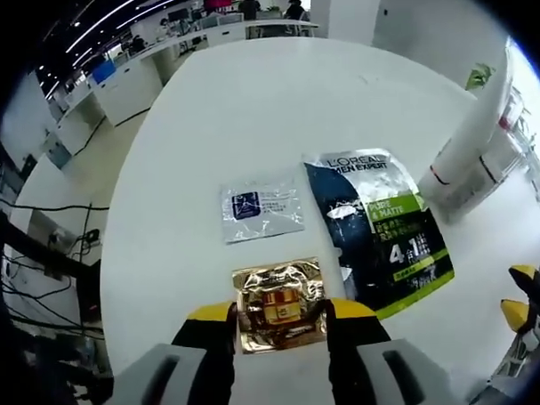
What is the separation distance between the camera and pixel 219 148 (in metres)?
0.197

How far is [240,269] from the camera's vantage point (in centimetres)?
13.1

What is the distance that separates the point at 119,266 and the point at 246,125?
0.691 ft

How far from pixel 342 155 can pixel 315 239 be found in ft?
0.322

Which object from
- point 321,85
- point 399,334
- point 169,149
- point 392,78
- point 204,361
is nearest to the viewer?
point 204,361

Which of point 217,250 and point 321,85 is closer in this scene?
point 217,250

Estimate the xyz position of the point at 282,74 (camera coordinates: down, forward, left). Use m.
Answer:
(-0.248, 0.301, -0.021)

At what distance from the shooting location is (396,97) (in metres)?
0.268

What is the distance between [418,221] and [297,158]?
0.134 meters

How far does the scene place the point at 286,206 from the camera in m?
0.155

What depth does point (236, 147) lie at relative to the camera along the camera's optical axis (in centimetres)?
19.5

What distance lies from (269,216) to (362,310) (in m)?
0.099

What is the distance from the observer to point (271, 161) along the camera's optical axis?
181mm

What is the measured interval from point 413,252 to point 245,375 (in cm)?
16.4

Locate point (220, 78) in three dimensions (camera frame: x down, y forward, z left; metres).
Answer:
(-0.251, 0.311, 0.102)

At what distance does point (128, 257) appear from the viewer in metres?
0.138

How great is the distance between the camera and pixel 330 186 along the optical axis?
15.8cm

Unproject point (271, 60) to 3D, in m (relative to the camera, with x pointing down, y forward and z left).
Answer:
(-0.348, 0.362, 0.000)

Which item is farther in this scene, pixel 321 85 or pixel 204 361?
pixel 321 85

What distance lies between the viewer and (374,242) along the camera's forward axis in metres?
0.130

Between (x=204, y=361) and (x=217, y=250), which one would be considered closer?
(x=204, y=361)

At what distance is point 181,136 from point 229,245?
165mm

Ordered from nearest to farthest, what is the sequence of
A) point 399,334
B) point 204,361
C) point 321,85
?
point 204,361
point 399,334
point 321,85
